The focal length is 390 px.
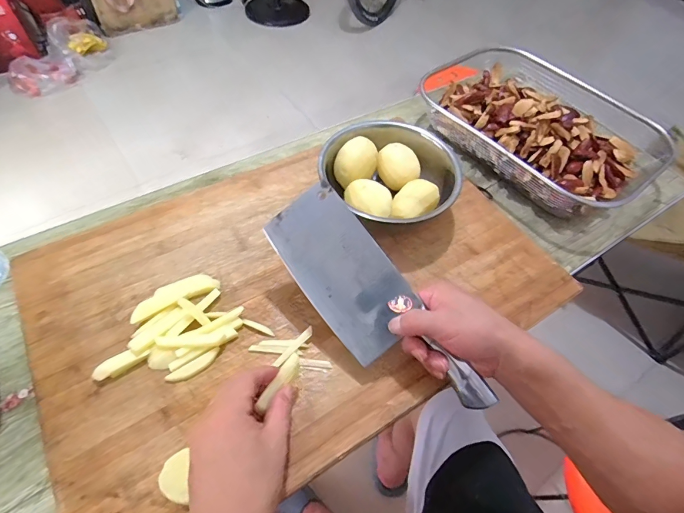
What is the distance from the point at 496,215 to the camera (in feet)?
1.831

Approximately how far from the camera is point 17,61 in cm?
181.3

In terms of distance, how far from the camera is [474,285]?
483 mm

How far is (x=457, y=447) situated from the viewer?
1.968 feet

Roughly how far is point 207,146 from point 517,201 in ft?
4.947

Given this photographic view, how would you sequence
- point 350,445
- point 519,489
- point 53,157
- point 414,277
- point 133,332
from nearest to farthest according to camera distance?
point 350,445 < point 133,332 < point 414,277 < point 519,489 < point 53,157

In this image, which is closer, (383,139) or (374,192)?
(374,192)

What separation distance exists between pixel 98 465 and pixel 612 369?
147.6 centimetres

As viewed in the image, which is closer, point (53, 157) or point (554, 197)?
point (554, 197)

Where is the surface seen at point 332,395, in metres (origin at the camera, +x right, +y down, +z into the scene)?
(-0.010, 0.143, 0.397)

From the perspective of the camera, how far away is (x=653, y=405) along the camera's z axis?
124.0 cm

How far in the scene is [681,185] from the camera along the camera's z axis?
644 mm

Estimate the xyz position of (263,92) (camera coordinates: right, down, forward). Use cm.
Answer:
(-37.3, -78.0, 182.8)

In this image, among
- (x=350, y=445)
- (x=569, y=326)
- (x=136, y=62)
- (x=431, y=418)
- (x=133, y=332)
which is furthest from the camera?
(x=136, y=62)

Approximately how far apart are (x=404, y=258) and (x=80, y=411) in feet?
1.260

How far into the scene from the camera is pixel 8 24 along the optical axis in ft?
5.801

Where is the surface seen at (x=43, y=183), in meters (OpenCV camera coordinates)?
(-1.278, -0.314, 1.651)

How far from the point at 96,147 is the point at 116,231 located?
1.489 m

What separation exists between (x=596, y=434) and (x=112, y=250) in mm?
551

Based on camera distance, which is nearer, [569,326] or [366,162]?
[366,162]

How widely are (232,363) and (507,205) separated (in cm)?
45.8

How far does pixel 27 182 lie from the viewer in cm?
164.3

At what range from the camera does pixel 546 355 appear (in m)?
0.351
